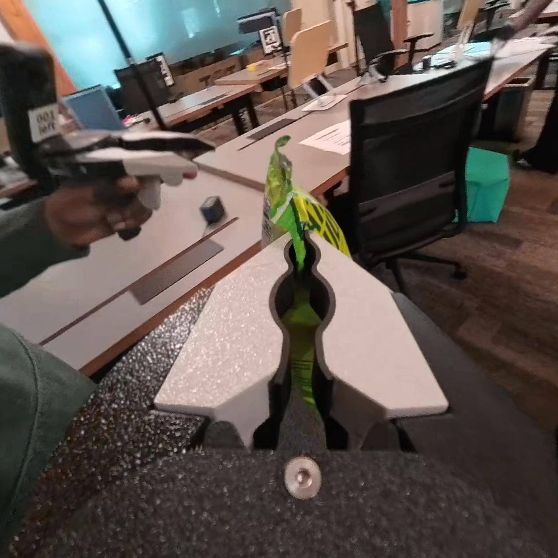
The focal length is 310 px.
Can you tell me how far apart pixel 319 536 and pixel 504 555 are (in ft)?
0.082

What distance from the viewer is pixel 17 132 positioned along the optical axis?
0.308 metres

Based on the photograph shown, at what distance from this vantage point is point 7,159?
207.3cm

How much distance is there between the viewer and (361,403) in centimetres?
6.7

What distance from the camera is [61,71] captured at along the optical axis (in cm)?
256.2

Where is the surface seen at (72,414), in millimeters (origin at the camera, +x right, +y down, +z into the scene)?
(-176, 116, 297)

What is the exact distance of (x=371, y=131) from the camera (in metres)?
0.845

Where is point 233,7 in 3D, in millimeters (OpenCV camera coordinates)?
(-611, -3937, 4311)

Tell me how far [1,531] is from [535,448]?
0.296 meters

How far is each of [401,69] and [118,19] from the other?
3.591m

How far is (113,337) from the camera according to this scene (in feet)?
2.482

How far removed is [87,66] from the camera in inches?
144.94

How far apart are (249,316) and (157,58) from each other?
154.42 inches

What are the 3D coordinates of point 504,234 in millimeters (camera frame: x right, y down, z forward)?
(1290, -257, 1629)

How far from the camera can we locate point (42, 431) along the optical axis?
0.262 meters

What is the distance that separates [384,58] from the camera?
2.135 meters

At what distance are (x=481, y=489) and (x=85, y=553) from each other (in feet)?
0.193

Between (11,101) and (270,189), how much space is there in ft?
0.962
